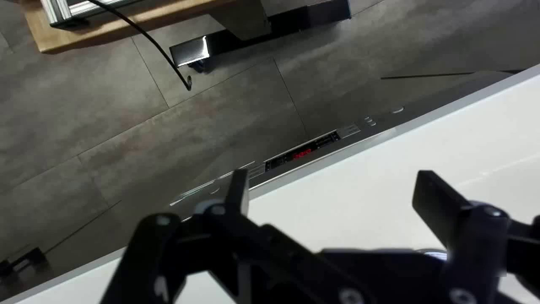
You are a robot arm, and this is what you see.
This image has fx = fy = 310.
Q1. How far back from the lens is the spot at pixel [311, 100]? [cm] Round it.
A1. 118 centimeters

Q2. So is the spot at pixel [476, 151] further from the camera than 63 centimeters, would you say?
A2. no

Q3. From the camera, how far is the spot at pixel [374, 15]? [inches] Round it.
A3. 44 inches

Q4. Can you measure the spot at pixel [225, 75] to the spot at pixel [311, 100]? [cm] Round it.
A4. 34 centimeters

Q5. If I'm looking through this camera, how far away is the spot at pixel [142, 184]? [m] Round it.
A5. 1.29 meters

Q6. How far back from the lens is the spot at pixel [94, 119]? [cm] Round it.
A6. 125 centimeters

